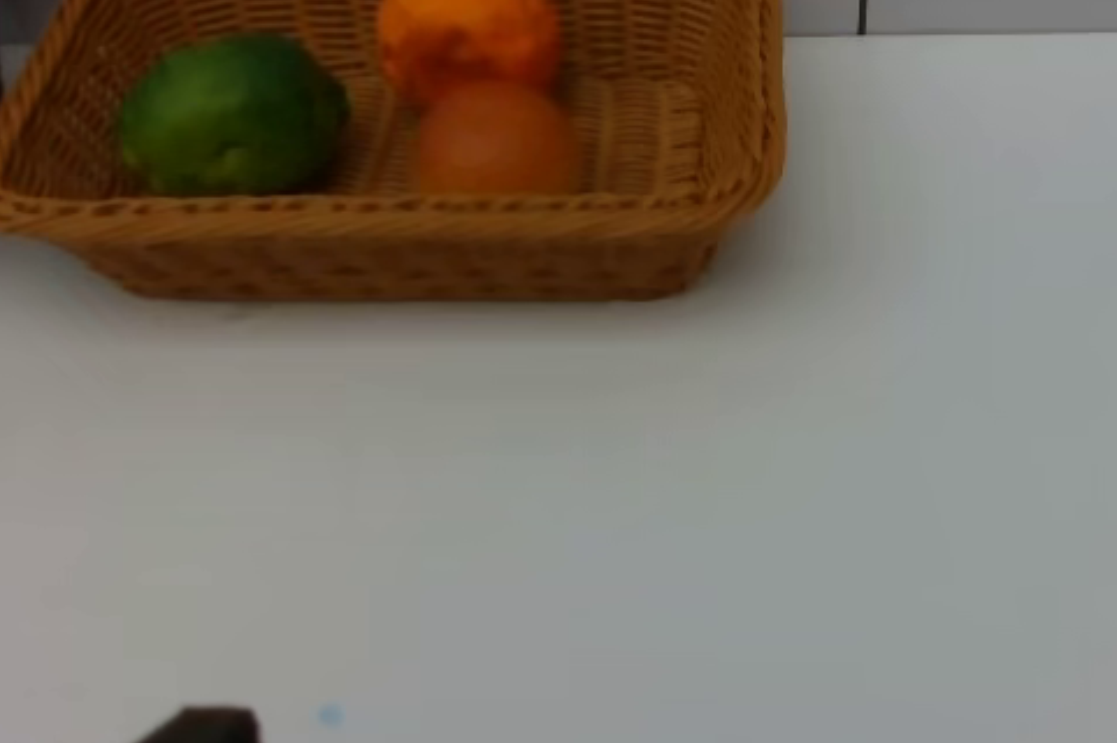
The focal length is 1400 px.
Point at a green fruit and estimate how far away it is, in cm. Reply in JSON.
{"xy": [240, 114], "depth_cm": 53.6}
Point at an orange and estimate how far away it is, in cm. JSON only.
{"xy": [467, 15], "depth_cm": 56.0}
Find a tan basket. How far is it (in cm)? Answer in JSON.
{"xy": [674, 80], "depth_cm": 64.0}
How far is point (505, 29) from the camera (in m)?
0.567
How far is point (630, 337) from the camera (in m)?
0.540
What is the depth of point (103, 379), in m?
0.531
